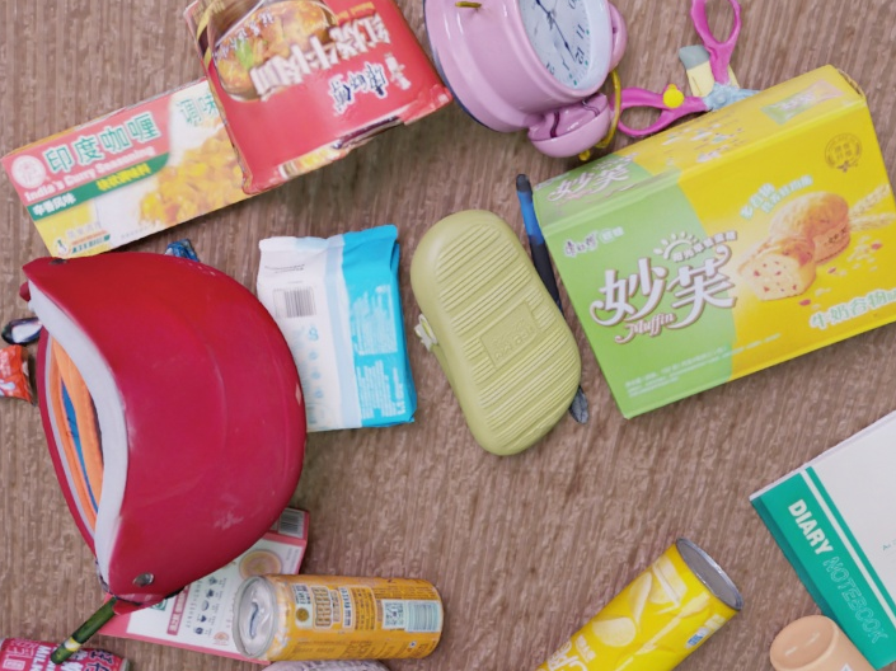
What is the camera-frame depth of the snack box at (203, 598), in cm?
84.0
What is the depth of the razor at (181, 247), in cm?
76.8
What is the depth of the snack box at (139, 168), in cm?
73.2
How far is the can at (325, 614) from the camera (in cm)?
82.4
